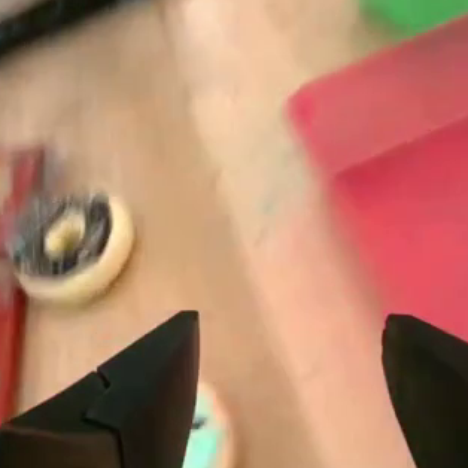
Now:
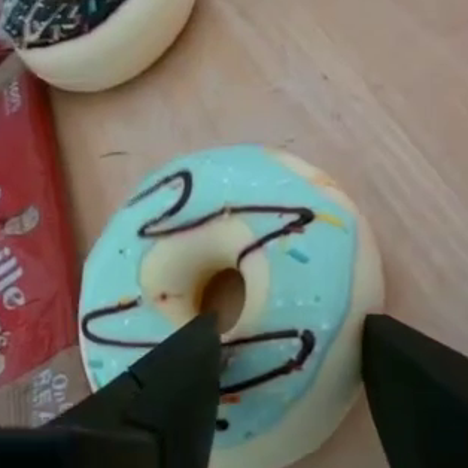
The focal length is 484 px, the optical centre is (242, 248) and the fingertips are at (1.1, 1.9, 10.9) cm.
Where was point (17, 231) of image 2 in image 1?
out of view
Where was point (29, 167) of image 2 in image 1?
[1, 345]
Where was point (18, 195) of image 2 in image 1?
out of view
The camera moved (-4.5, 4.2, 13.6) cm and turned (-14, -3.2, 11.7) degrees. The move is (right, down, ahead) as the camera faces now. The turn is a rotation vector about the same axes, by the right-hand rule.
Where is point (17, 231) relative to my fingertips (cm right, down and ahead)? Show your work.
Match in image 1: out of view, so can't triangulate
Estimated depth ~ 16.5 cm
Right of the camera = (x - centre x) * depth / focal length = (17 - 242) * 16.5 / 484 = -7.7 cm
Down from the camera = (y - centre y) * depth / focal length = (231 - 248) * 16.5 / 484 = -0.6 cm
Offset = (right, down, depth) - fingertips = (-7.7, -0.6, 16.5) - (1.1, 1.9, 10.9) = (-8.8, -2.5, 5.6) cm
Would the fingertips close on that exact spot? no
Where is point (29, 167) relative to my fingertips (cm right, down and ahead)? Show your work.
Match in image 1: (1, 345)
Lens distortion: small
Corrected for the turn = (1, 345) rotated by (14, 3.2, -11.7) degrees = (52, 267)
Parallax in y = 267 - 167 = 100 px
Pixels from centre = 267 - 248 = 19 px
Depth = (focal length * move down - pixels from centre * move ahead) / parallax = (484 * 4.2 - 19 * 13.6) / 100 = (2032.8 - 258.4) / 100 = 1774.4 / 100 = 17.7 cm
Right of the camera = (x - centre x) * depth / focal length = (29 - 242) * 17.7 / 484 = -7.8 cm
Down from the camera = (y - centre y) * depth / focal length = (167 - 248) * 17.7 / 484 = -3.0 cm
Offset = (right, down, depth) - fingertips = (-7.8, -3.0, 17.7) - (1.1, 1.9, 10.9) = (-8.9, -4.9, 6.8) cm
Would the fingertips close on that exact spot? no
